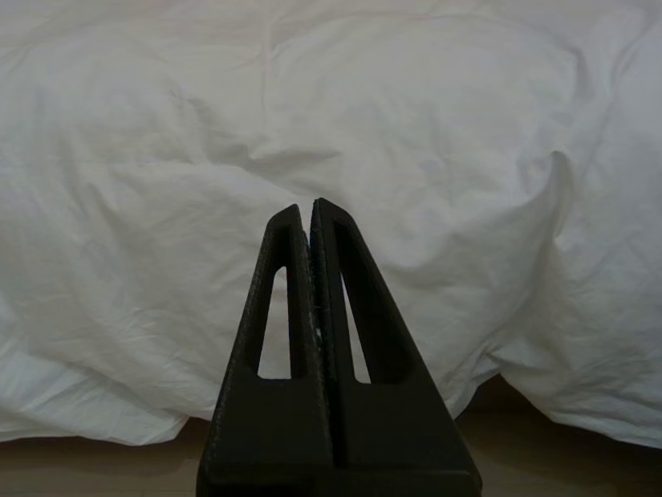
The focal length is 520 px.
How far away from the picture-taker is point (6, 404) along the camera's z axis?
54.8cm

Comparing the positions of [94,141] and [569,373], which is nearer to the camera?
[94,141]

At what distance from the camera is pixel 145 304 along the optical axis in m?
0.536

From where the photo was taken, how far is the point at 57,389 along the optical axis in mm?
572

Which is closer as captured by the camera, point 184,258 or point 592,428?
point 184,258

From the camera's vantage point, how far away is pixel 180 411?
23.85 inches

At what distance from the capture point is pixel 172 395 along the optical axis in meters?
0.581

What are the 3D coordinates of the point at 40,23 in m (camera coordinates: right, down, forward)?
(-0.386, -0.300, 0.650)

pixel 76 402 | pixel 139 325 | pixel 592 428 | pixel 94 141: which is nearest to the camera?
pixel 94 141

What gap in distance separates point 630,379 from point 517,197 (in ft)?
0.843

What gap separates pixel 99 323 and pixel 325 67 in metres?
0.360

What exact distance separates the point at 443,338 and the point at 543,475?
0.433 meters

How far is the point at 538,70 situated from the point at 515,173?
12.2 cm

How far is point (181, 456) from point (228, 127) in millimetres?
562

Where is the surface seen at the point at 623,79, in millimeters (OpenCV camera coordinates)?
(284, -166, 552)

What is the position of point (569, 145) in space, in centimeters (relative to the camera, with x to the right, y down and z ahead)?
(22.0, -9.6, 52.1)

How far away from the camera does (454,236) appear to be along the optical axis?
0.522 m

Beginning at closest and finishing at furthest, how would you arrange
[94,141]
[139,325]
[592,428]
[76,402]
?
[94,141], [139,325], [76,402], [592,428]

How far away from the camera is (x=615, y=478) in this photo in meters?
0.844

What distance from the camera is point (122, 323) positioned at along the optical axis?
535mm

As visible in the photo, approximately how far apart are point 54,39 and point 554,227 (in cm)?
58.1

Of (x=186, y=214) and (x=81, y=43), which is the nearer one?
(x=186, y=214)

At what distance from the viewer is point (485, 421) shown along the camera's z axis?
91.1 cm
